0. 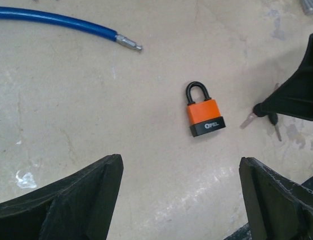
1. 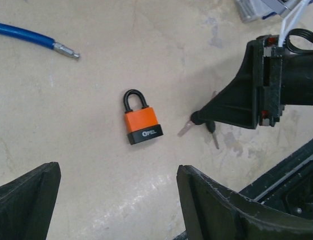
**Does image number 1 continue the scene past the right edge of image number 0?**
yes

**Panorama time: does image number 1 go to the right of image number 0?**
yes

